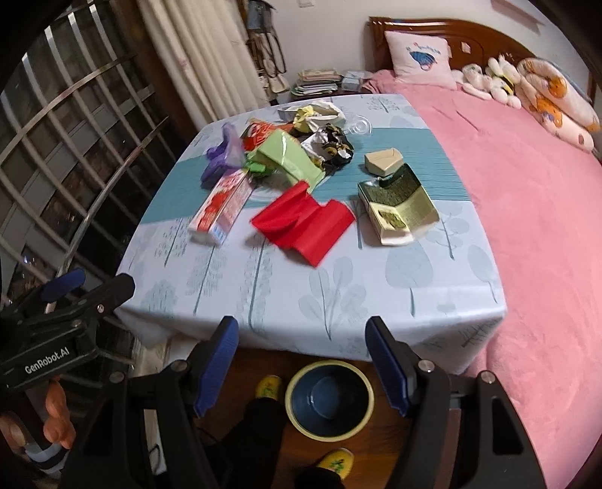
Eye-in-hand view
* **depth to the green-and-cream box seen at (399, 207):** 10.5 in
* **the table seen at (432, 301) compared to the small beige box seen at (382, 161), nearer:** the table
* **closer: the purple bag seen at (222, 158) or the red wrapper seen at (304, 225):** the red wrapper
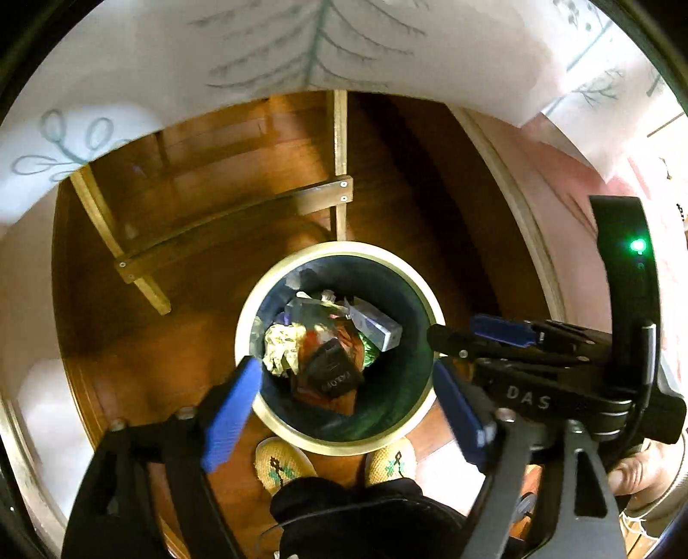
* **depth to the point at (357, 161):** 22.7 in
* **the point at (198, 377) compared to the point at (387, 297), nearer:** the point at (387, 297)
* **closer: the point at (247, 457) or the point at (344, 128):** the point at (344, 128)
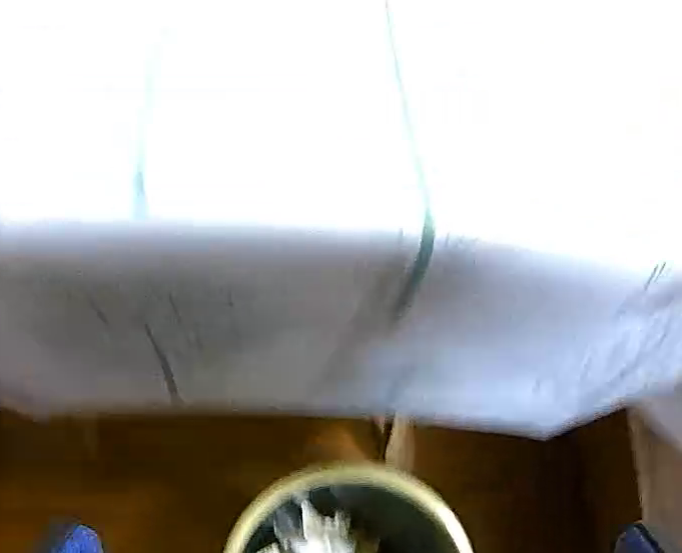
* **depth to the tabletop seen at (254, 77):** 8.1 in
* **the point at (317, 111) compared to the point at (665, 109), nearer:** the point at (317, 111)
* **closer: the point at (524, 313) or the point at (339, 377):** the point at (524, 313)
